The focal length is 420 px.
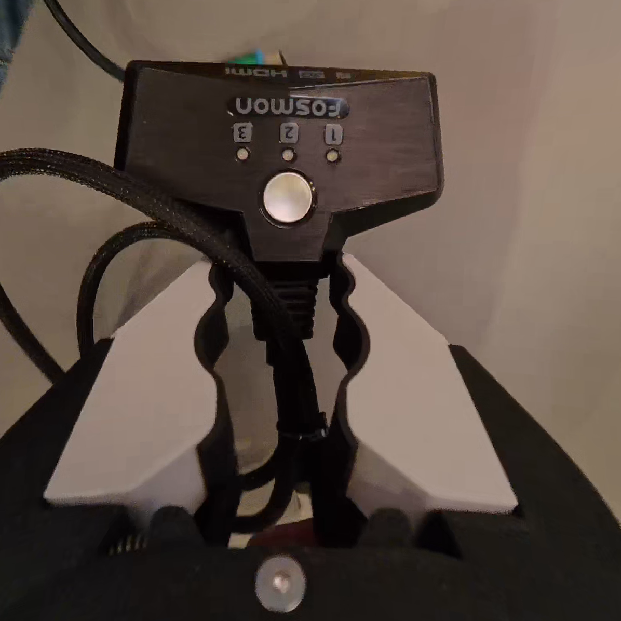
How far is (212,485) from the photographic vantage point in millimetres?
76

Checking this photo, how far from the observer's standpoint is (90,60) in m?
0.25

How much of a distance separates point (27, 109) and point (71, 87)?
0.107ft

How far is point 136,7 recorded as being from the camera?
255 millimetres

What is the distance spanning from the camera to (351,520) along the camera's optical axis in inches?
6.17

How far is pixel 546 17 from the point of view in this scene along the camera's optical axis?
0.24 meters

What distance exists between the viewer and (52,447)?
0.219 ft

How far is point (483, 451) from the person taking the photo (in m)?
0.07

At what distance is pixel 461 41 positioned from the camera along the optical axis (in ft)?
0.79

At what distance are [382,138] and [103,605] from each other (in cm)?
12.4

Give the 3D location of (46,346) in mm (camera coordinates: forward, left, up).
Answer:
(233, 155, -19)

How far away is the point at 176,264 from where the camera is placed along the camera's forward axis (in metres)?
0.23

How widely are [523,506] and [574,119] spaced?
0.788 ft

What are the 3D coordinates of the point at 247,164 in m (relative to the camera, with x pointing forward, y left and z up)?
(0.118, 0.019, 0.043)

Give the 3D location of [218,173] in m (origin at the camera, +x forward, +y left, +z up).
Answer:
(0.117, 0.027, 0.040)
